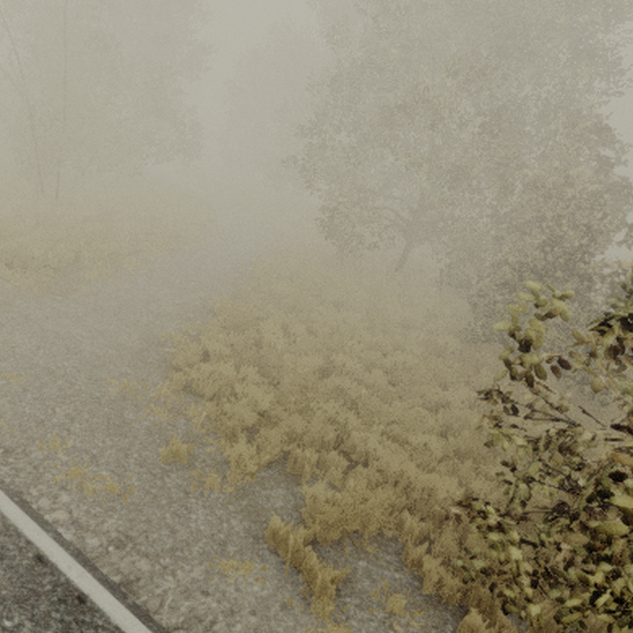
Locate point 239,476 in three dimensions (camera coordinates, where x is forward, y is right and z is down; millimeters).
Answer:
(6519, -1002, 2014)

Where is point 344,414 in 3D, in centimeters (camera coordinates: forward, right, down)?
(879, 42, 162)

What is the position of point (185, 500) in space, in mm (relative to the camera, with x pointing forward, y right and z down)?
(6044, -1571, 2182)

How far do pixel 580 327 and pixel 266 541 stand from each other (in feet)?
31.2

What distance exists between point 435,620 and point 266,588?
5.85ft

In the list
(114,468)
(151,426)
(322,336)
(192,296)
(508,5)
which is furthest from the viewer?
(508,5)

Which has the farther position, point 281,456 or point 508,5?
point 508,5

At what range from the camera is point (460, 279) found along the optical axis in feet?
64.5

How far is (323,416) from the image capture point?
26.4 feet

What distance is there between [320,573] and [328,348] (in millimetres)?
6402

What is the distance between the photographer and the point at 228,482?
6.59m

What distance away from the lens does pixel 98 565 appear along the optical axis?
4793 mm

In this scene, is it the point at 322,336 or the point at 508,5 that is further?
the point at 508,5

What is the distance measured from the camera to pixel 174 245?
17.0 meters

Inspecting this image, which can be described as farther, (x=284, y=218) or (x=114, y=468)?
(x=284, y=218)

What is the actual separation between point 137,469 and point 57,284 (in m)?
7.15

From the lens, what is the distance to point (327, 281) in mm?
17560

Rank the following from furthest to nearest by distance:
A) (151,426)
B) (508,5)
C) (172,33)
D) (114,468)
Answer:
(172,33) → (508,5) → (151,426) → (114,468)

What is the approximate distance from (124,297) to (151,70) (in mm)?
17435

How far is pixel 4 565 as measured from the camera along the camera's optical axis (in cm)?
430

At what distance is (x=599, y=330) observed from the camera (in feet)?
10.4

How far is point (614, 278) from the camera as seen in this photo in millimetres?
11789

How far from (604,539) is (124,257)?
1401 centimetres
